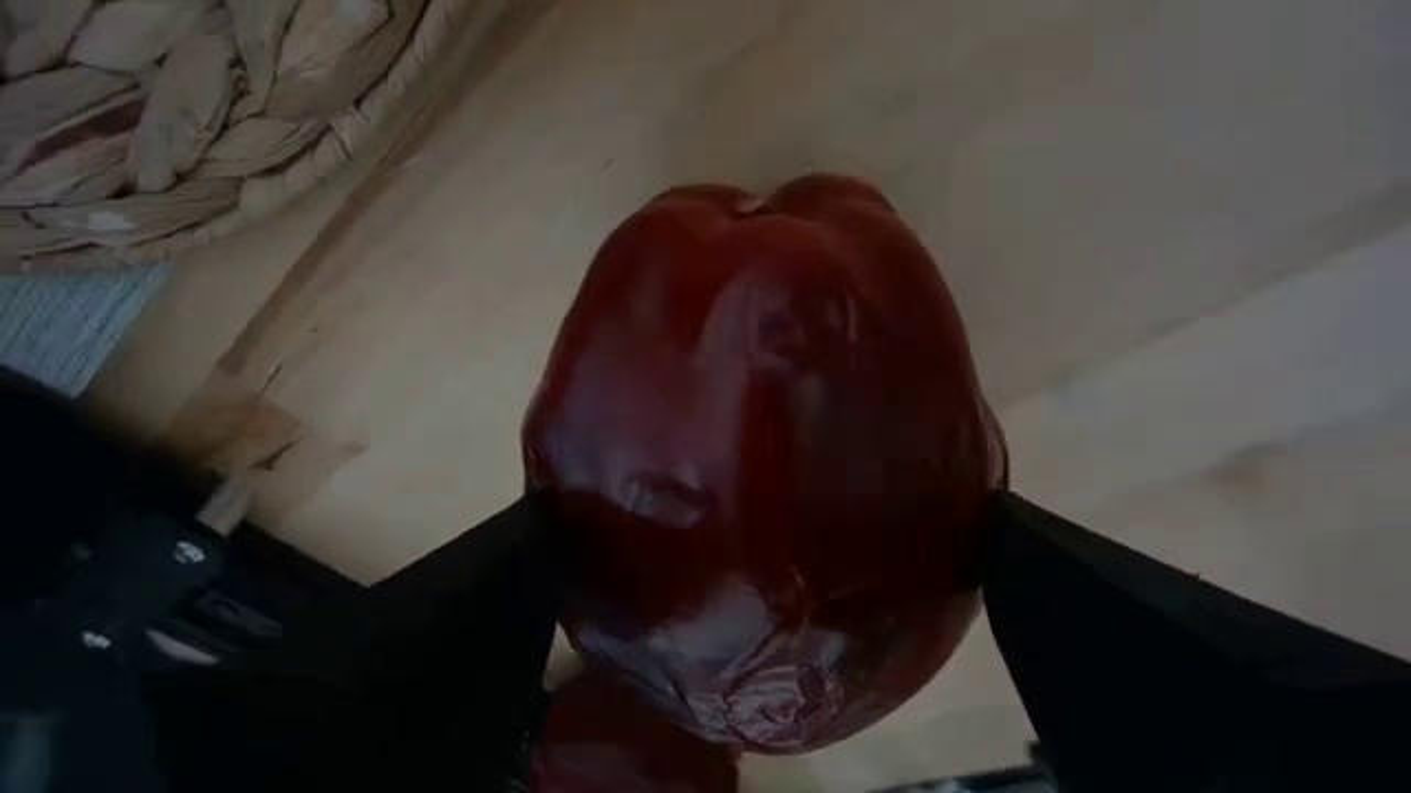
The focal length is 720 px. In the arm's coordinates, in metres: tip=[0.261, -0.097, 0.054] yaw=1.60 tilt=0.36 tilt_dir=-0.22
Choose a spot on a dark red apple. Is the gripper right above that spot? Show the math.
Dark red apple: at (759, 441)
Going straight down, the gripper lands at: (776, 526)
Offset right in the picture ≈ -0.003 m
Offset up in the picture ≈ 0.026 m
Picture right, in the arm's axes = (cos(yaw), sin(yaw)) = (cos(1.60), sin(1.60)) = (-0.029, 1.000)
Picture up, in the arm's axes = (-sin(yaw), cos(yaw)) = (-1.000, -0.029)
Move = offset right × picture right + offset up × picture up = -0.003 × (-0.029, 1.000) + 0.026 × (-1.000, -0.029) = (-0.026, -0.004) m
Goal = tip + move = (0.261, -0.097) + (-0.026, -0.004) = (0.235, -0.101) m
Length of the move = √((-0.026)² + (-0.004)²) = 0.026 m
Lined up (within 0.02 m)? 0.026 ≥ 0.02, so no
